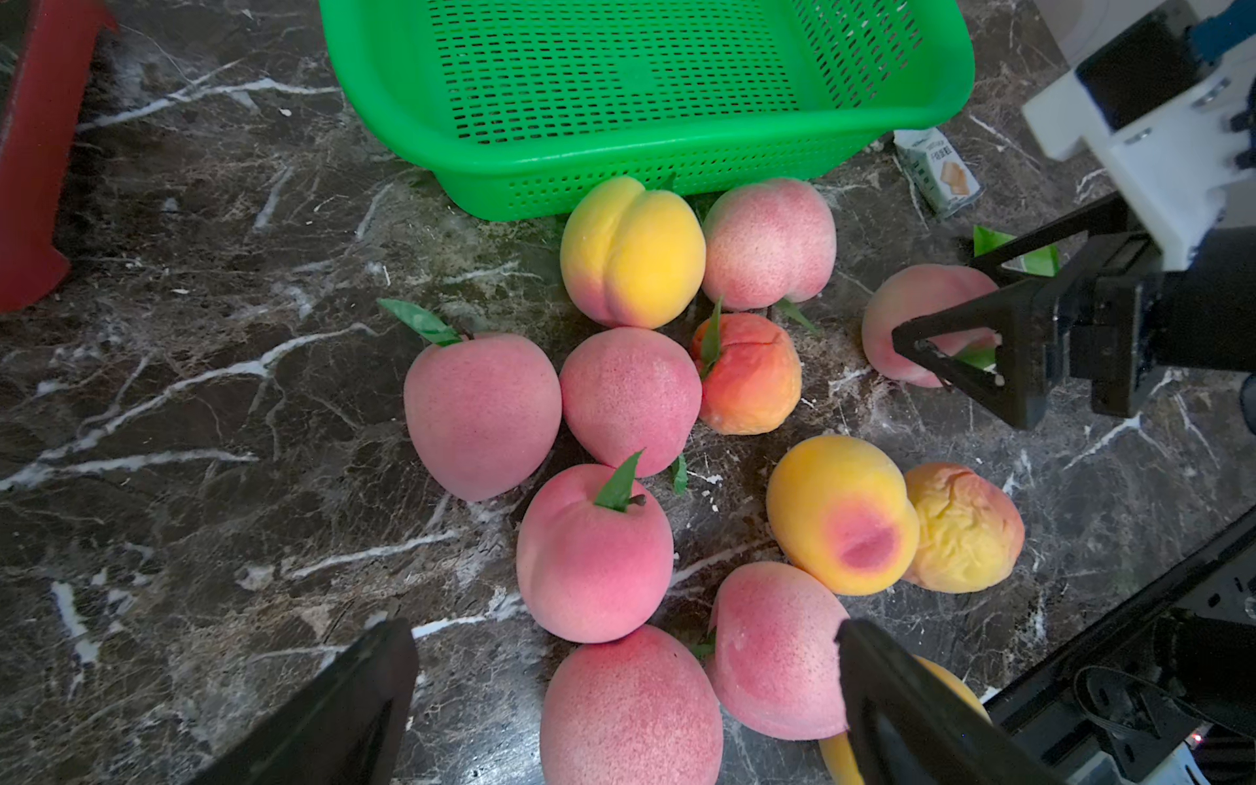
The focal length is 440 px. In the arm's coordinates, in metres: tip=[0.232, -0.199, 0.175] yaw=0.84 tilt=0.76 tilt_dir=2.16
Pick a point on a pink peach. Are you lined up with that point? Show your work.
Pink peach: at (630, 380)
Spot straight below the gripper: (571, 578)
Gap right in the picture ≈ 0.027 m
Gap up in the picture ≈ 0.083 m
Picture right, in the arm's axes = (cos(yaw), sin(yaw)) = (cos(0.84), sin(0.84)) = (0.667, 0.745)
Picture up, in the arm's axes = (-sin(yaw), cos(yaw)) = (-0.745, 0.667)
Move = gap right × picture right + gap up × picture up = 0.027 × (0.667, 0.745) + 0.083 × (-0.745, 0.667) = (-0.044, 0.075) m
Target = tip + move = (0.232, -0.199) + (-0.044, 0.075) = (0.188, -0.124) m
Length of the move = √((-0.044)² + 0.075²) = 0.087 m
Lined up (within 0.02 m)? 0.087 ≥ 0.02, so no
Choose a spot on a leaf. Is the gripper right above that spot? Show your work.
Leaf: at (617, 492)
Spot straight below the gripper: (571, 578)
Gap right in the picture ≈ 0.022 m
Gap up in the picture ≈ 0.034 m
Picture right, in the arm's axes = (cos(yaw), sin(yaw)) = (cos(0.84), sin(0.84)) = (0.667, 0.745)
Picture up, in the arm's axes = (-sin(yaw), cos(yaw)) = (-0.745, 0.667)
Move = gap right × picture right + gap up × picture up = 0.022 × (0.667, 0.745) + 0.034 × (-0.745, 0.667) = (-0.011, 0.039) m
Target = tip + move = (0.232, -0.199) + (-0.011, 0.039) = (0.221, -0.160) m
Length of the move = √((-0.011)² + 0.039²) = 0.041 m
Lined up (within 0.02 m)? 0.041 ≥ 0.02, so no
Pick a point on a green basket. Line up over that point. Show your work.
Green basket: at (530, 96)
Spot straight below the gripper: (571, 578)
Gap right in the picture ≈ -0.029 m
Gap up in the picture ≈ 0.291 m
Picture right, in the arm's axes = (cos(yaw), sin(yaw)) = (cos(0.84), sin(0.84)) = (0.667, 0.745)
Picture up, in the arm's axes = (-sin(yaw), cos(yaw)) = (-0.745, 0.667)
Move = gap right × picture right + gap up × picture up = -0.029 × (0.667, 0.745) + 0.291 × (-0.745, 0.667) = (-0.236, 0.172) m
Target = tip + move = (0.232, -0.199) + (-0.236, 0.172) = (-0.004, -0.027) m
Length of the move = √((-0.236)² + 0.172²) = 0.292 m
Lined up before moving (within 0.02 m)? 0.292 ≥ 0.02, so no
